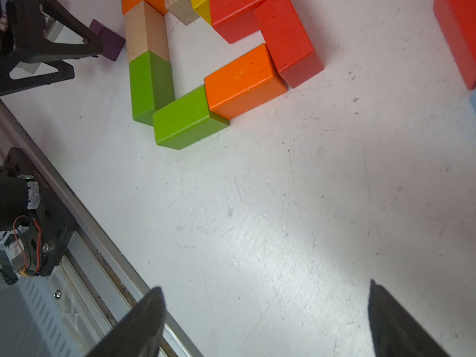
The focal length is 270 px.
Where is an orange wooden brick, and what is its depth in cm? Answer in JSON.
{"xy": [246, 83], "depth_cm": 20.7}
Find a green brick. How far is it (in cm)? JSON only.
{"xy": [185, 121], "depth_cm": 22.9}
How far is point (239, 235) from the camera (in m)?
0.216
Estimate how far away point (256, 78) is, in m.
0.204
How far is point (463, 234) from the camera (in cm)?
15.5
